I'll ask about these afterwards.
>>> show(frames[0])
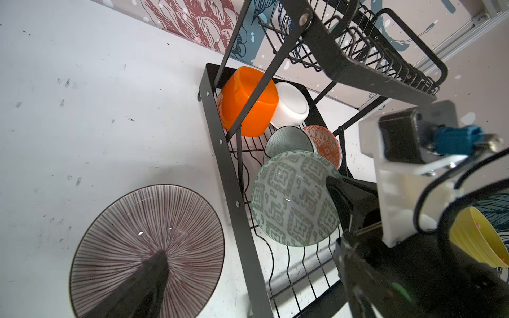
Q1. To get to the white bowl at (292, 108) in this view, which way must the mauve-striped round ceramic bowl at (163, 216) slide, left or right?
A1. right

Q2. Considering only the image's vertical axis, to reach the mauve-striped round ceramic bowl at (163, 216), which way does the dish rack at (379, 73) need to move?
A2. down

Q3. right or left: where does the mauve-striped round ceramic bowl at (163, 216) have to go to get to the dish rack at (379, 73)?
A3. right

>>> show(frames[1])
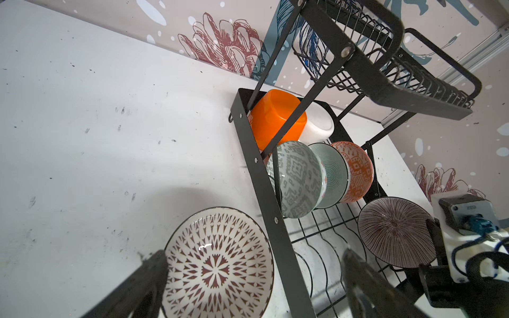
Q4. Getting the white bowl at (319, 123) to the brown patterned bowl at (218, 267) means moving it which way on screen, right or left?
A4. left

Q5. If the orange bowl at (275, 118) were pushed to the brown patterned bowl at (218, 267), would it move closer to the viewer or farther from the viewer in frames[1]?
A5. closer

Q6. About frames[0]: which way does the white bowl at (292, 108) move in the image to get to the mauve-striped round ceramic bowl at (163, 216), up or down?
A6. down

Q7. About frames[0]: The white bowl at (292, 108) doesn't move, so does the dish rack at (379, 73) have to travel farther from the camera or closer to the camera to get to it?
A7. farther

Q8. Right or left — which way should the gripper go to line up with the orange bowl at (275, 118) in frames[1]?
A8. right

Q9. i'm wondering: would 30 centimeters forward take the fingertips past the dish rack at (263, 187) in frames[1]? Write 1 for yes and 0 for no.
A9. 1

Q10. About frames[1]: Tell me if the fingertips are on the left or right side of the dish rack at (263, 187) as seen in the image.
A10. left

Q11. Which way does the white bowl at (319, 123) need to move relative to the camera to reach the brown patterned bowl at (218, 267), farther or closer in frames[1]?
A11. closer

